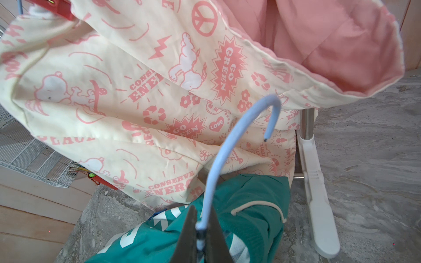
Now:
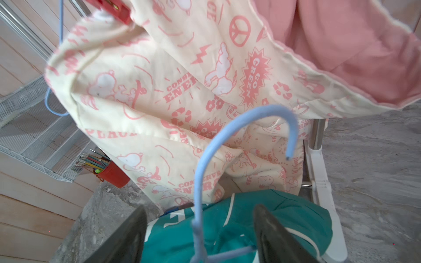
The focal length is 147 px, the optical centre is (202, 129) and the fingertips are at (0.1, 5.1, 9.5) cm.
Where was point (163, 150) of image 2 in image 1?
[126, 153]
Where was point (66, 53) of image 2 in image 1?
[3, 57]
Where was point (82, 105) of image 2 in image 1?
[29, 111]
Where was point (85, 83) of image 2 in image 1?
[30, 88]
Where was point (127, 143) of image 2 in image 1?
[85, 148]
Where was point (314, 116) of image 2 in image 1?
[295, 106]
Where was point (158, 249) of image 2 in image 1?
[143, 249]
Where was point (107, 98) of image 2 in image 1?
[60, 102]
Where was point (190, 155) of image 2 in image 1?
[158, 157]
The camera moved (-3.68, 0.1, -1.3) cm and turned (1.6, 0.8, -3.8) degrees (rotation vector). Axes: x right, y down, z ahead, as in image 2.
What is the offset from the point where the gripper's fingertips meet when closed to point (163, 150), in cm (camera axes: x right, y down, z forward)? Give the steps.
In image 1: (126, 153)
Lens distortion: small
With the camera's turn undone = (126, 153) rotated by (-1.6, -0.8, 3.8) degrees = (121, 152)
Parallax in x = 121 - 163 = -42 px
Pixels from centre = 121 - 202 = -81 px
Depth = (focal length × move right - pixels from centre × move ahead) / parallax = (147 × (-3.68) - (-81) × (-1.3)) / (-42) = (-540.96 - 105.3) / (-42) = -646.26 / (-42) = 15.4 cm
Right of the camera ≈ -4.0 cm
Down from the camera ≈ 2.0 cm
Offset = (right, down, depth) - fingertips = (-4.0, 2.0, 15.4) - (0.1, 5.1, 9.5) = (-4.1, -3.1, 5.9) cm
Between the fingers? no
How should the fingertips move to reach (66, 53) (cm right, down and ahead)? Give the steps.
In image 1: (3, 57)
Lens distortion: small
With the camera's turn undone = (3, 57) rotated by (-1.6, -0.8, 3.8) degrees = (5, 48)
Parallax in x = 5 - 66 = -61 px
Pixels from centre = 5 - 202 = -197 px
Depth = (focal length × move right - pixels from centre × move ahead) / parallax = (147 × (-3.68) - (-197) × (-1.3)) / (-61) = (-540.96 - 256.1) / (-61) = -797.06 / (-61) = 13.1 cm
Right of the camera ≈ -12.1 cm
Down from the camera ≈ -6.3 cm
Offset = (right, down, depth) - fingertips = (-12.1, -6.3, 13.1) - (0.1, 5.1, 9.5) = (-12.2, -11.4, 3.6) cm
Between the fingers? no
